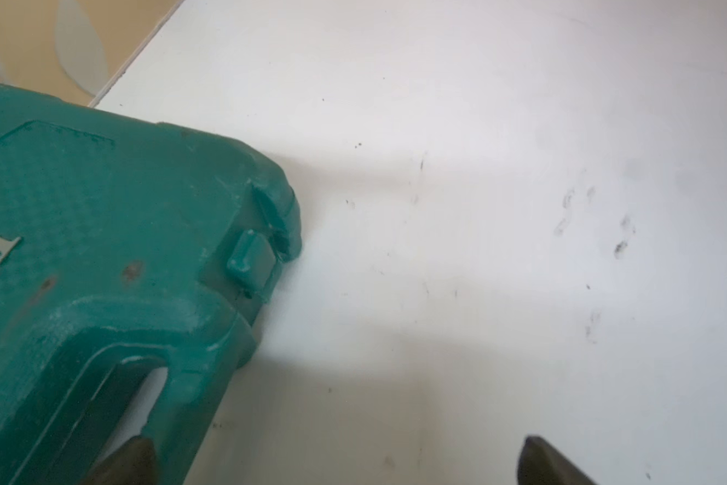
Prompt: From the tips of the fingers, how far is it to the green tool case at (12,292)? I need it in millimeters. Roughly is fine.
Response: 113 mm

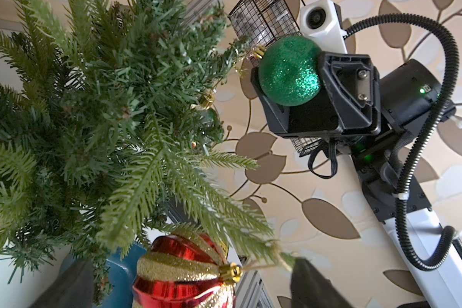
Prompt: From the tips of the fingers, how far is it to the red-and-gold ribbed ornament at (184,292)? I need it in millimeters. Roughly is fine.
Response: 77 mm

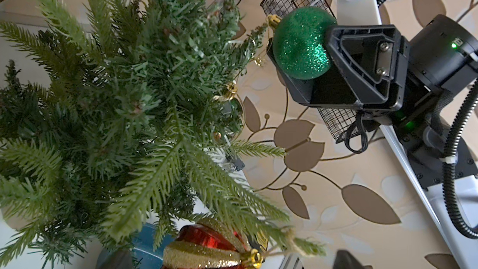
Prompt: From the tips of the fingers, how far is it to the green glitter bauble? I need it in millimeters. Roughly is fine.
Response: 180 mm

